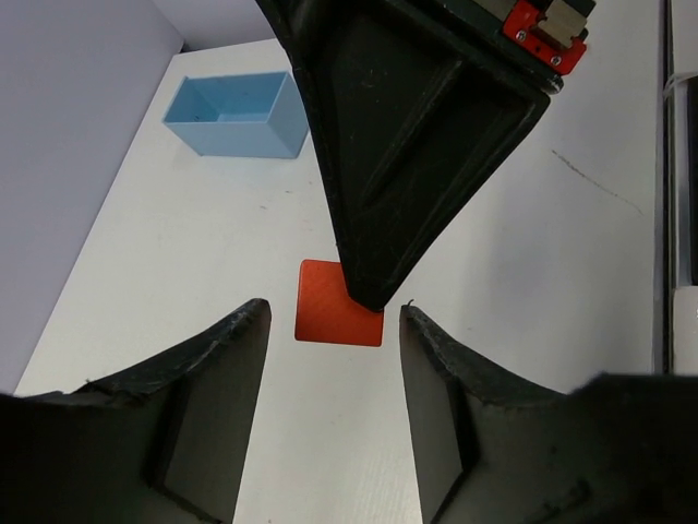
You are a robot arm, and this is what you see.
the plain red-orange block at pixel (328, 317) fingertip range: 4 mm
